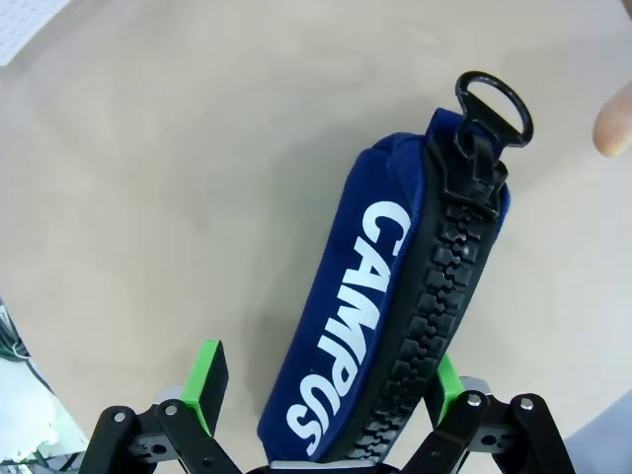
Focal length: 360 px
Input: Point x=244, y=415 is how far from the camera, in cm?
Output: 22.7 centimetres
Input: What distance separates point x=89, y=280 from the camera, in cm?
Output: 21.3 centimetres
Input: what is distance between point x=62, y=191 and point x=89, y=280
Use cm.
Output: 6.5 centimetres
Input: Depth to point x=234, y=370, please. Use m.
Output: 0.221 metres
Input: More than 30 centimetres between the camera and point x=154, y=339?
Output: No
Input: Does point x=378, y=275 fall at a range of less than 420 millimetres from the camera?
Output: Yes
